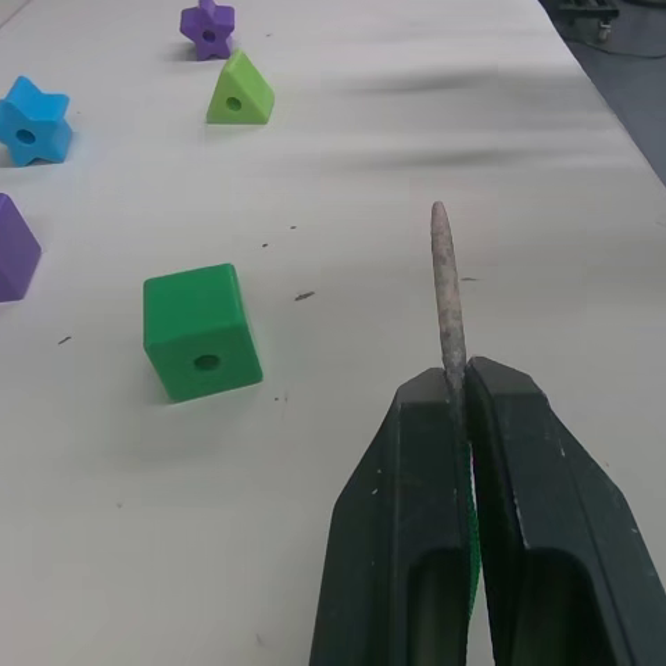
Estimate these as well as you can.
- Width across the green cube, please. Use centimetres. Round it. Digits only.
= 3
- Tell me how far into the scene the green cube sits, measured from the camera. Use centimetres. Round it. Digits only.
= 15
